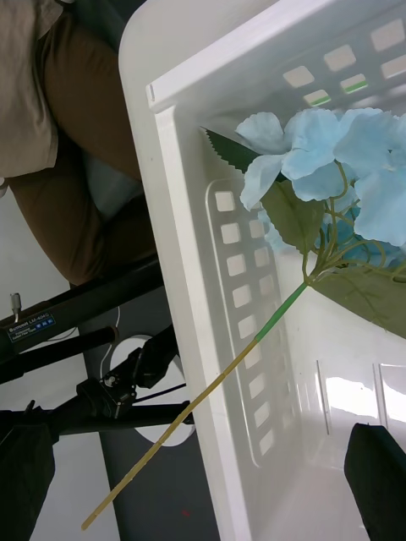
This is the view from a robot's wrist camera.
Is pixel [386, 96] out past 130 mm from the camera? Answer yes or no. -> yes
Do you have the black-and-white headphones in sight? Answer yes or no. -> no
Compared with pixel [368, 281], is pixel [256, 274] closer to the camera? Answer yes or no. -> no
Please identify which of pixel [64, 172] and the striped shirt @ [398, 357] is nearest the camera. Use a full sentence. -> I can't see the striped shirt here.
